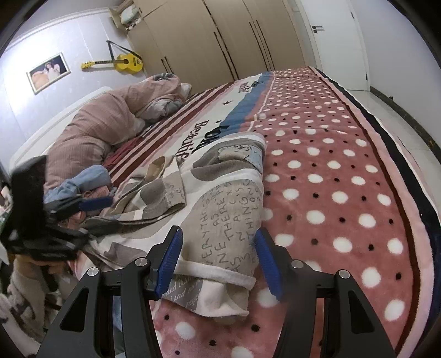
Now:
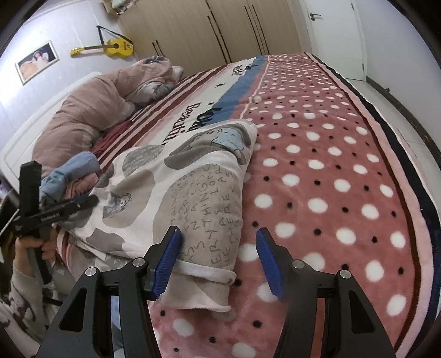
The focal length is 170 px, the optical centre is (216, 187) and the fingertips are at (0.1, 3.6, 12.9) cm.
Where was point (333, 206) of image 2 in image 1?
[331, 217]
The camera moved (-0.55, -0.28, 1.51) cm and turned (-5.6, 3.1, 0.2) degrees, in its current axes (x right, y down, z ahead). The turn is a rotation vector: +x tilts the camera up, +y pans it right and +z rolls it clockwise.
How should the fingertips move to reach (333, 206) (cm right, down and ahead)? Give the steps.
In image 1: (331, 217)
Lens distortion: too large to triangulate
Depth ≈ 13.8 cm
Right of the camera ≈ 11.6 cm
Down from the camera ≈ 1.9 cm
From the fingertips = (right, down, depth) - fingertips = (11.6, 1.9, 13.8) - (0.1, 3.6, 12.9) = (11.5, -1.7, 0.9) cm
Between the fingers? no
